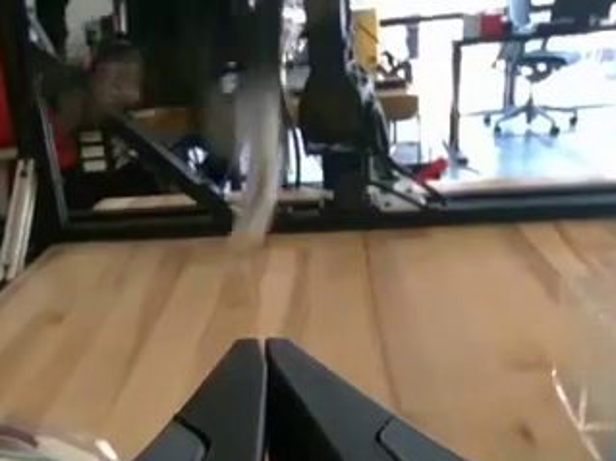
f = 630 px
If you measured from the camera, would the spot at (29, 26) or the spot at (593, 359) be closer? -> The spot at (593, 359), I think.
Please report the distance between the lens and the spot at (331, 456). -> The spot at (331, 456) sits about 6.9 cm away.
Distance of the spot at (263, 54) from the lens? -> It's about 30.8 cm away.
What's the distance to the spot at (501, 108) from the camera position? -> The camera is 423.2 cm from the spot at (501, 108).
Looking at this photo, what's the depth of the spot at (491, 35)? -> 412.9 cm from the camera.
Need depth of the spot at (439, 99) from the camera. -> About 427.4 cm.
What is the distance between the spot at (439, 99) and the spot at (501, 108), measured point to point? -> roughly 38.0 cm
